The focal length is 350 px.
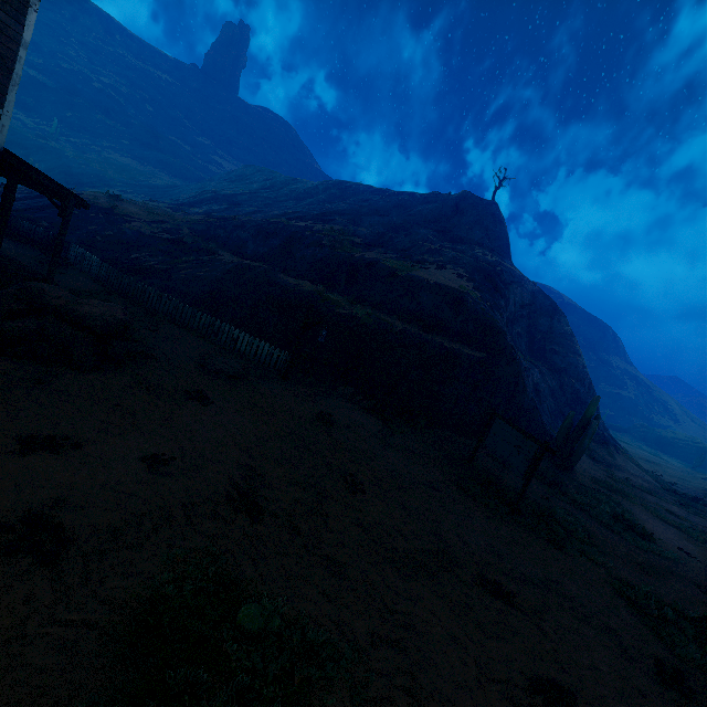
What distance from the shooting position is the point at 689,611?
27.3 ft

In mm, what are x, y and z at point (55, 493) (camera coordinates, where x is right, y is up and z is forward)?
(-3944, -1851, 4684)

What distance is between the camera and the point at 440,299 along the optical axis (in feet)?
66.4

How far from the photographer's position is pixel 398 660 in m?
4.32

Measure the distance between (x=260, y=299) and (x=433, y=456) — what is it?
444 inches

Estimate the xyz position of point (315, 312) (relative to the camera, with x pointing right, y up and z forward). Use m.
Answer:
(-1.83, 1.98, 16.94)

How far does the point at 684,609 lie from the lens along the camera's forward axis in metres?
8.52

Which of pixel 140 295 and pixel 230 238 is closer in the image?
pixel 140 295

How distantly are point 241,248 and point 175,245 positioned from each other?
5.01m

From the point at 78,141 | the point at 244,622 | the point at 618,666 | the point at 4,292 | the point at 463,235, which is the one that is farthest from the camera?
the point at 78,141

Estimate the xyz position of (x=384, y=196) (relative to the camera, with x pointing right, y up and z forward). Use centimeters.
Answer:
(420, 2100, 4716)

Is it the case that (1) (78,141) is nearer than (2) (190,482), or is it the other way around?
(2) (190,482)

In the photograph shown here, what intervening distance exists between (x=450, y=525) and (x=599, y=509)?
9.08 metres

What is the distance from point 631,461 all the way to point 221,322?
33492 mm

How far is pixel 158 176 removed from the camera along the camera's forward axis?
78.1 m

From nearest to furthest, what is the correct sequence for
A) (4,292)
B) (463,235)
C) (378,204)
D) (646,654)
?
(646,654) → (4,292) → (463,235) → (378,204)

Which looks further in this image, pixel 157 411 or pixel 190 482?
pixel 157 411

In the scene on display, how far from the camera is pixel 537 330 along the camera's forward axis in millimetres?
34125

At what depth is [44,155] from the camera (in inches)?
2340

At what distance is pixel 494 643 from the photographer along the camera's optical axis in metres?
5.17

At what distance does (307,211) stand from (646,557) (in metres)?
38.9

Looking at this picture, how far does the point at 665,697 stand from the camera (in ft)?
17.9

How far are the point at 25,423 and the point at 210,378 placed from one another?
541 centimetres
